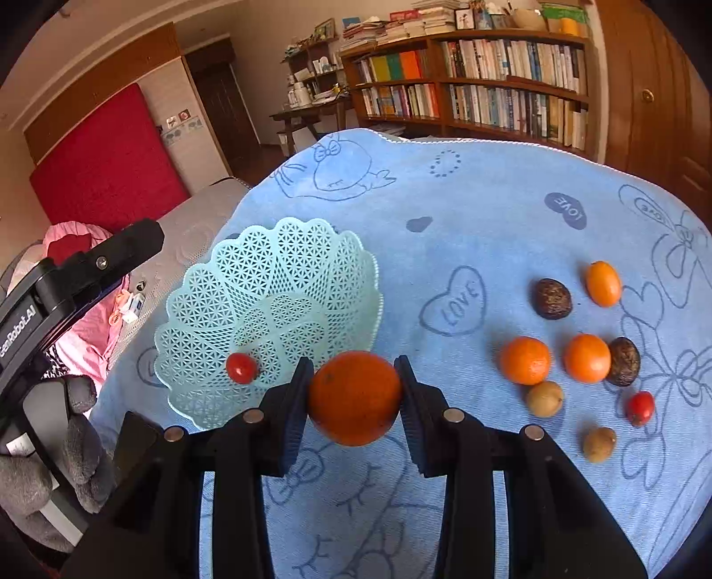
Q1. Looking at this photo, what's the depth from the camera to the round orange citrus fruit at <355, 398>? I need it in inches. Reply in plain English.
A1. The camera is 3.6 inches from the round orange citrus fruit at <355, 398>.

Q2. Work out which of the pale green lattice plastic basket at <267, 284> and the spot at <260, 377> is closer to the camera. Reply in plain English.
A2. Going with the spot at <260, 377>.

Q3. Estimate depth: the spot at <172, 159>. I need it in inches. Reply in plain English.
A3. I'd say 102.7 inches.

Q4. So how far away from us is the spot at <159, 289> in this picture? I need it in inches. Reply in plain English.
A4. Its depth is about 42.8 inches.

